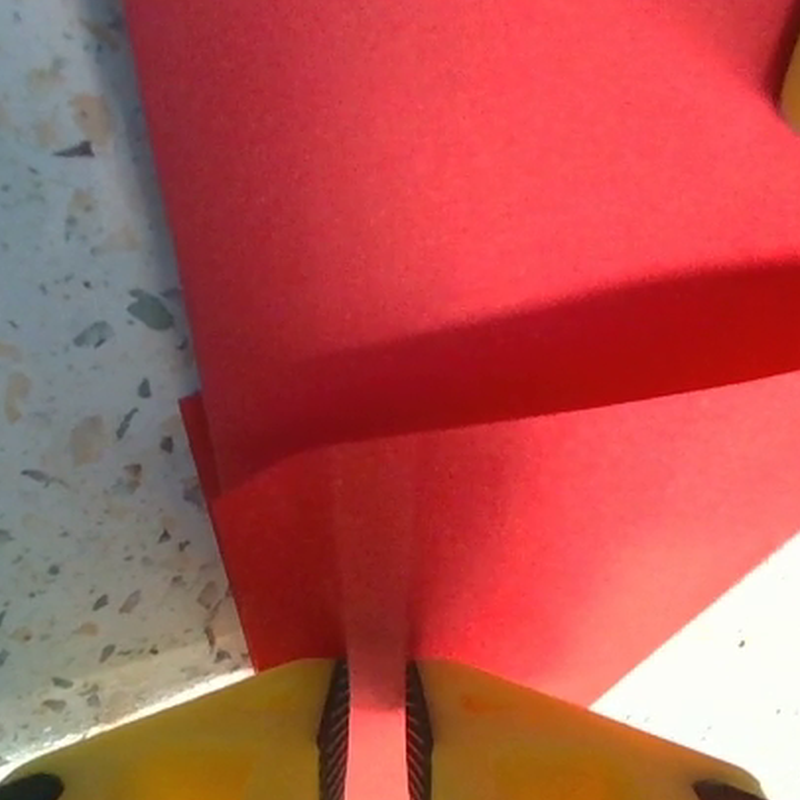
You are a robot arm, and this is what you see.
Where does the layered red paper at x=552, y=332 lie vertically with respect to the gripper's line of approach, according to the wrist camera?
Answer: up 4.1 cm
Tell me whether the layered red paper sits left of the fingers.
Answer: no
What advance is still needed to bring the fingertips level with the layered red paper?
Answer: ~1.6 cm
